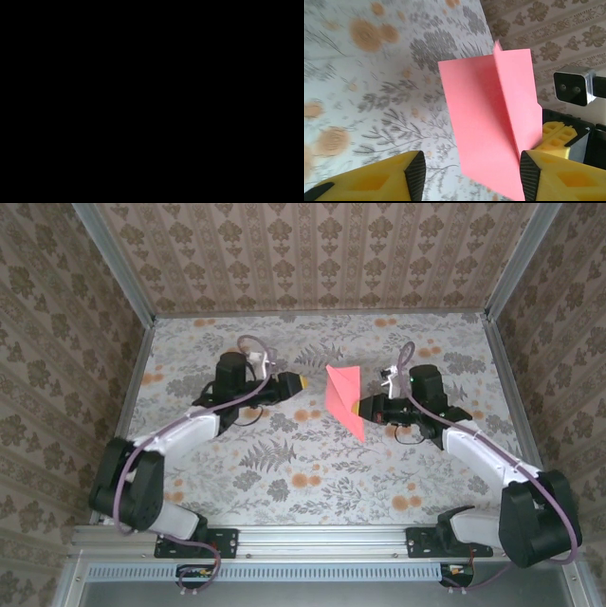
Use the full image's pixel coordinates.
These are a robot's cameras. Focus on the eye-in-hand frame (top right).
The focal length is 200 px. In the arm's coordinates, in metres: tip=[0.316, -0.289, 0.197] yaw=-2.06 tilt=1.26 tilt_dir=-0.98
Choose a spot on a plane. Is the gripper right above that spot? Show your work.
Plane: at (487, 117)
Going straight down, the gripper lands at: (311, 182)
Gap right in the picture: about 0.057 m
Gap up in the picture: about 0.045 m
Picture right, in the arm's axes = (cos(yaw), sin(yaw)) = (cos(-2.06), sin(-2.06)) = (-0.470, -0.883)
Picture up, in the arm's axes = (-sin(yaw), cos(yaw)) = (0.883, -0.470)
Move = gap right * picture right + gap up * picture up = 0.057 * (-0.470, -0.883) + 0.045 * (0.883, -0.470) = (0.013, -0.071) m
Goal = tip + move = (0.316, -0.289) + (0.013, -0.071) = (0.329, -0.360) m
Length of the move = sqrt(0.013^2 + (-0.071)^2) = 0.072 m
Lined up (within 0.02 m)? 0.072 >= 0.02, so no
